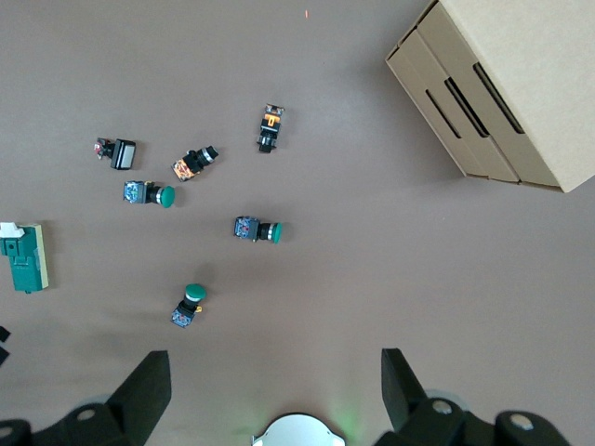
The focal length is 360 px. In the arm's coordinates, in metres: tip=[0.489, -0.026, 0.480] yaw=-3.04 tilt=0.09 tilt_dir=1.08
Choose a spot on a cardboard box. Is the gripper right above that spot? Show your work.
Cardboard box: pixel (498, 76)
Going straight down, the gripper lands at: (304, 206)
Gap right in the picture ≈ 0.201 m
Gap up in the picture ≈ 0.165 m
Picture right, in the arm's axes = (cos(yaw), sin(yaw)) = (cos(-3.04), sin(-3.04)) = (-0.995, -0.101)
Picture up, in the arm's axes = (-sin(yaw), cos(yaw)) = (0.101, -0.995)
Move = gap right × picture right + gap up × picture up = 0.201 × (-0.995, -0.101) + 0.165 × (0.101, -0.995) = (-0.183, -0.184) m
Goal = tip + move = (0.489, -0.026) + (-0.183, -0.184) = (0.306, -0.210) m
Distance to move = √((-0.183)² + (-0.184)²) = 0.260 m
Lined up (within 0.02 m)? 0.260 ≥ 0.02, so no
